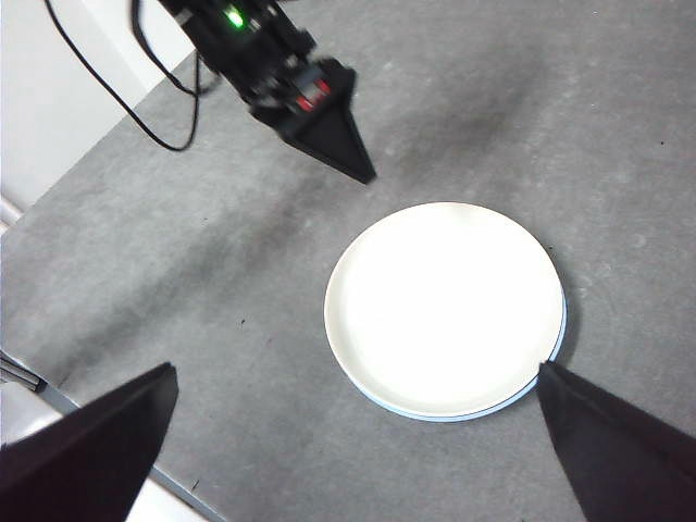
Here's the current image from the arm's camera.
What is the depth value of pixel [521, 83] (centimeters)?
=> Roughly 59.7 centimeters.
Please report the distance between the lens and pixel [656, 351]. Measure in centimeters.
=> 37.7 centimeters.
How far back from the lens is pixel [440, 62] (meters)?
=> Looks like 0.667 meters.
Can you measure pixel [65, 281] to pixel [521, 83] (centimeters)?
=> ~62.0 centimeters
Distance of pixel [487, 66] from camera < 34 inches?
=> yes
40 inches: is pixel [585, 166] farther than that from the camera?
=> no
